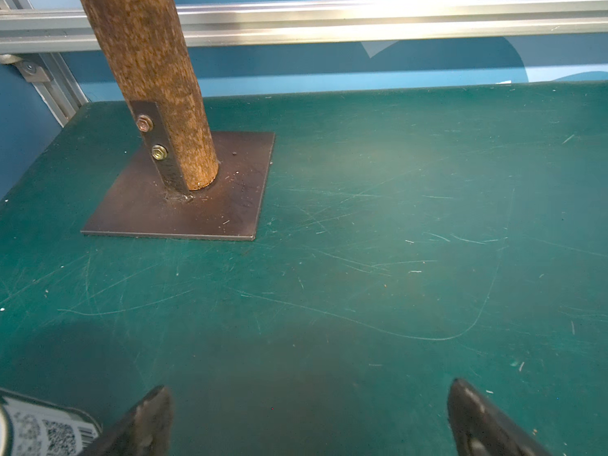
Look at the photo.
Q1. Say whether the arm needs to shift left or right to align with the base plate at (218, 220).
A1. The base plate at (218, 220)? left.

Q2. Am I supposed to move up or down in my camera frame to point at the tree trunk at (149, 72)?
A2. Direction: up.

Q3. Which way should the end effector shift to line up with the tree trunk at (149, 72), left or right?
A3. The answer is left.

Q4. Along the approach axis only, how far from the fingertips to the tree trunk at (149, 72)? No need to be exact.
A4. About 14 cm along the axis.

Q5. How far past the fingertips, in the pointing direction, is the base plate at (218, 220)? No need to be exact.
A5. 14 cm or so.

